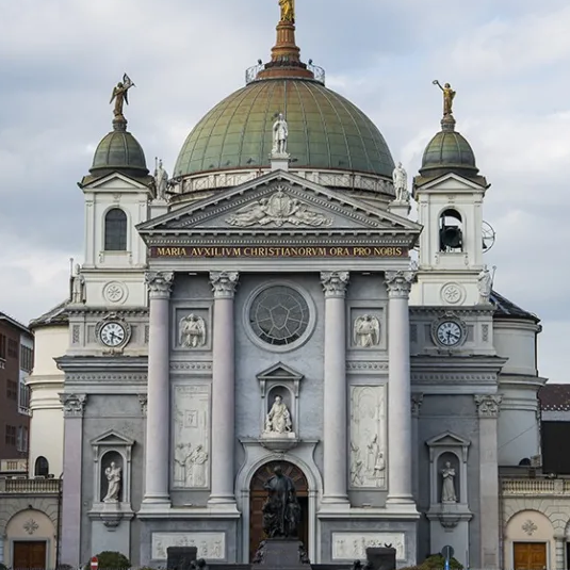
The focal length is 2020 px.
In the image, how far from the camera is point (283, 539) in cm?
7219

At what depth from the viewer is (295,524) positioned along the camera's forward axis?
239 ft

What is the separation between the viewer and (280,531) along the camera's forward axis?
238ft

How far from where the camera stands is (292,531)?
239 ft

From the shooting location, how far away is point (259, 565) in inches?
2823

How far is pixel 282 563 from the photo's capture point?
7157cm

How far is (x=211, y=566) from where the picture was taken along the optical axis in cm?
7626

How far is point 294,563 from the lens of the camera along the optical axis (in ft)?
235

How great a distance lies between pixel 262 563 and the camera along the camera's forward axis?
235 ft
